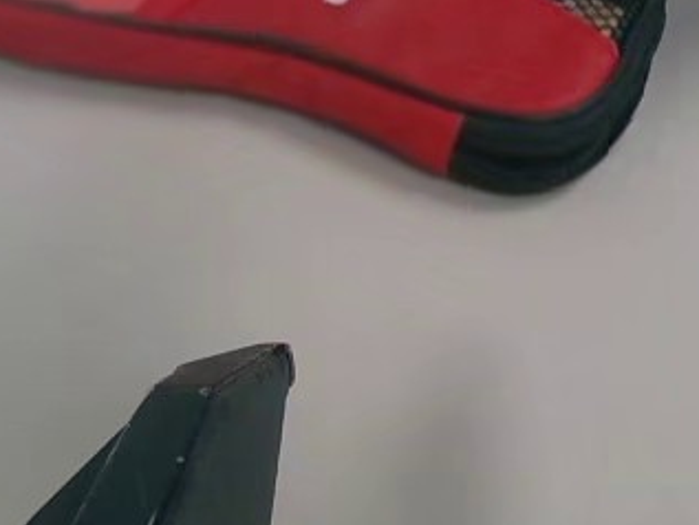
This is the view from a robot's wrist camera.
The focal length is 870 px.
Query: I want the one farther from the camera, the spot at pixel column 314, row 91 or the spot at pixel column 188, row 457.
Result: the spot at pixel column 314, row 91
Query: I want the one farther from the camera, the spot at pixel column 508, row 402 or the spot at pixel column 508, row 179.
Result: the spot at pixel column 508, row 179
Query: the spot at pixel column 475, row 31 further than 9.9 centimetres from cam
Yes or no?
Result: yes
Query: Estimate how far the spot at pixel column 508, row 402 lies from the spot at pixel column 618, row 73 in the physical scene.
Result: 10 centimetres
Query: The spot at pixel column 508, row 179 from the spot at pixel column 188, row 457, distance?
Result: 16 centimetres
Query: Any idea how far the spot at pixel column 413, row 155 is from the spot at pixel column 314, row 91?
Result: 3 centimetres
